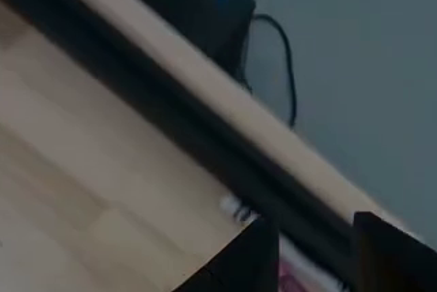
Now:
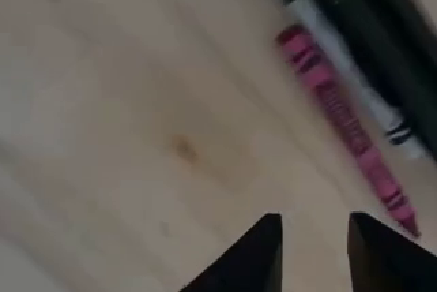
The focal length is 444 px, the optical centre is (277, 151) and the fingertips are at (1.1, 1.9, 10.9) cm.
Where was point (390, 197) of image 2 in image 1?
out of view
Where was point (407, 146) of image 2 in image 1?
out of view
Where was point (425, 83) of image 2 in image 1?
[350, 256]
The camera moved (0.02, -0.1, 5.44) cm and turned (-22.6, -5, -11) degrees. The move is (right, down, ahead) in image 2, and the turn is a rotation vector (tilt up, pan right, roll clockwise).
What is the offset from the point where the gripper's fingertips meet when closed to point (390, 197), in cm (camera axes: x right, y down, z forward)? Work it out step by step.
In image 1: out of view, so can't triangulate
Estimated depth ≈ 16.4 cm
Right of the camera = (x - centre x) · depth / focal length = (390 - 277) · 16.4 / 444 = 4.2 cm
Down from the camera = (y - centre y) · depth / focal length = (197 - 151) · 16.4 / 444 = 1.7 cm
From the fingertips = (right, down, depth) - fingertips = (4.2, 1.7, 16.4) - (1.1, 1.9, 10.9) = (3.1, -0.2, 5.5) cm
Between the fingers? no
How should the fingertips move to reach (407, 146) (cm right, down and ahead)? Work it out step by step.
In image 1: out of view, so can't triangulate
Estimated depth ≈ 15.6 cm
Right of the camera = (x - centre x) · depth / focal length = (407 - 277) · 15.6 / 444 = 4.6 cm
Down from the camera = (y - centre y) · depth / focal length = (146 - 151) · 15.6 / 444 = -0.2 cm
From the fingertips = (right, down, depth) - fingertips = (4.6, -0.2, 15.6) - (1.1, 1.9, 10.9) = (3.5, -2.1, 4.7) cm
Between the fingers? no
